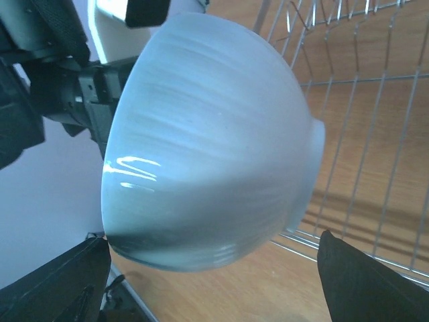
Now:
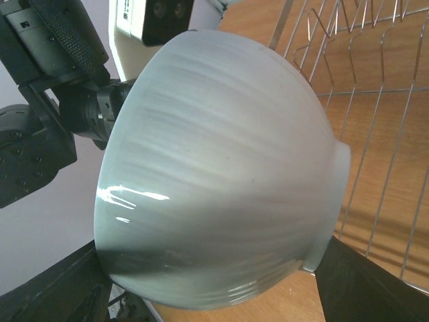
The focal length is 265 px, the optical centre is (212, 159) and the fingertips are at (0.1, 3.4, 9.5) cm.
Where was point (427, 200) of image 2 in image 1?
[398, 182]
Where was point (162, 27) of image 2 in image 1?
[145, 10]
